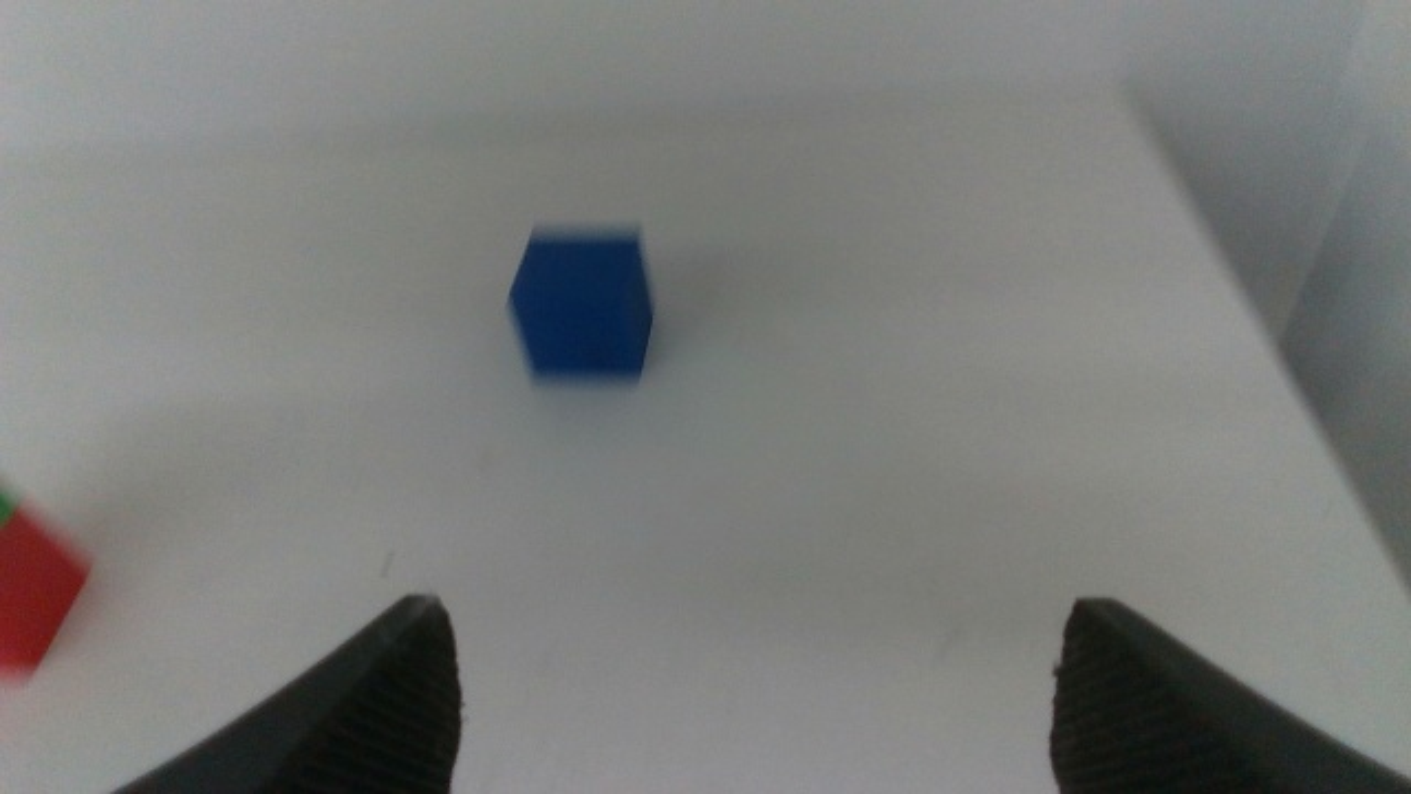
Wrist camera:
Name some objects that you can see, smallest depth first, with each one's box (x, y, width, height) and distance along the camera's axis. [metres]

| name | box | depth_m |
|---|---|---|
| red block | [0, 507, 90, 168] | 0.367 |
| blue cube | [509, 229, 144, 148] | 0.414 |

